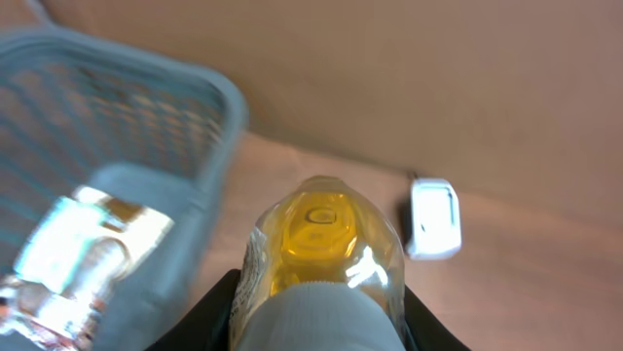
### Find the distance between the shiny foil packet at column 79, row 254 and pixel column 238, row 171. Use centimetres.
The distance is about 29.4 centimetres.

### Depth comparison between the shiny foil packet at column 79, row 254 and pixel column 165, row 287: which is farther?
Farther: the shiny foil packet at column 79, row 254

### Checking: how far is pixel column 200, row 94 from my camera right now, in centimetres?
39.5 centimetres, roughly.

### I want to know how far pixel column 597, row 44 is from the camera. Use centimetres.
About 39.8 centimetres from the camera.

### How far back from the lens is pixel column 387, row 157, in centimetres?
About 67.8 centimetres.

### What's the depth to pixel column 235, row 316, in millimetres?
Looks like 79 millimetres.

